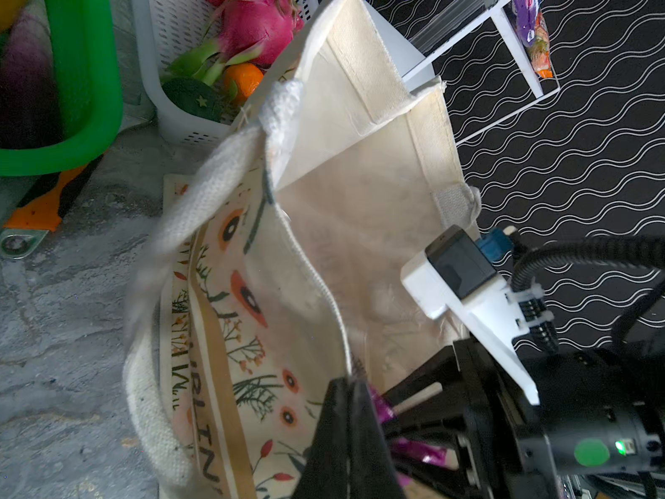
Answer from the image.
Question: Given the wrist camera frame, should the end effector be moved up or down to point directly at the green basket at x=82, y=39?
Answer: Up.

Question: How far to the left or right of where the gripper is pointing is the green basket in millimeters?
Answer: 225 millimeters left.

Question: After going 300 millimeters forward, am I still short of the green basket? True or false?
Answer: False.

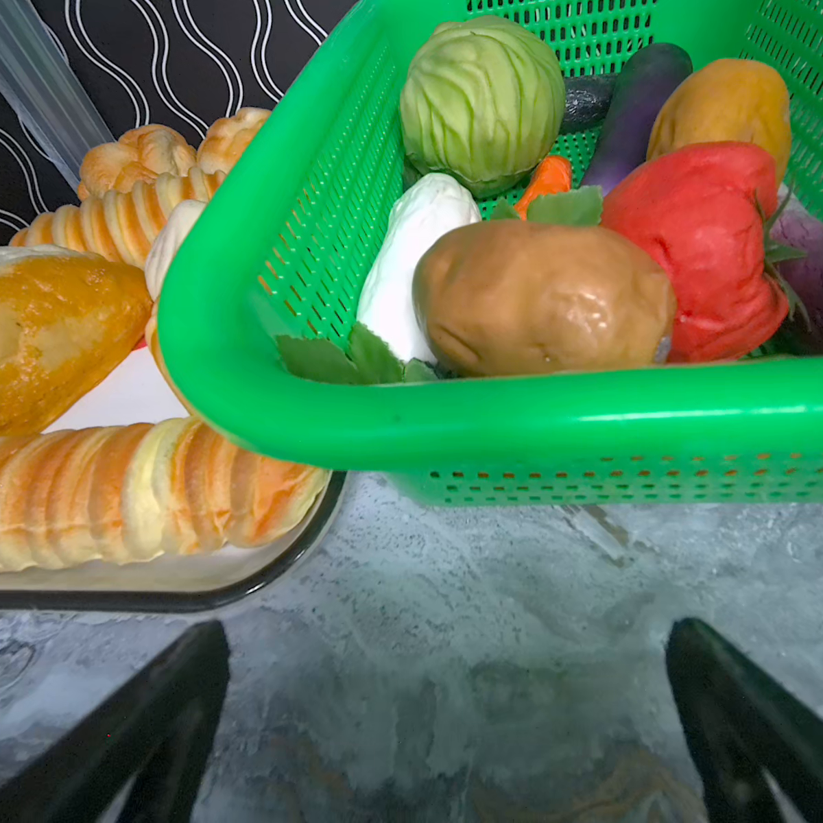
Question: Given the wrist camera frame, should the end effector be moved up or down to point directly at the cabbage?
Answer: Up.

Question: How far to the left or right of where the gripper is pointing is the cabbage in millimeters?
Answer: 20 millimeters right.

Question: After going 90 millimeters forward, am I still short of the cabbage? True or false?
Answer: True.

